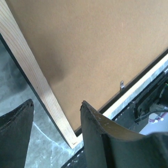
- What's the camera depth reading for the point at column 106, row 79, in cm?
- about 22.8 centimetres
- Is the point at column 8, row 129 more remote from the camera than the board at column 111, row 39? (yes/no)
- no
- Give me the range from the camera to the point at column 167, row 83. I need it in cm.
- about 37.8 centimetres
- In this image, is the point at column 139, row 65 over 18 centimetres away from the camera? (yes/no)
- yes
- In three-dimensional space, how far apart are the board at column 111, row 39 and the point at column 106, row 79, in cm?
- about 5.7 centimetres
- Out of the point at column 154, row 40 and the point at column 30, row 34, which one is the farther away?
- the point at column 154, row 40
- How far away from the viewer does the point at column 72, row 72 sit, in cm?
- about 18.0 centimetres
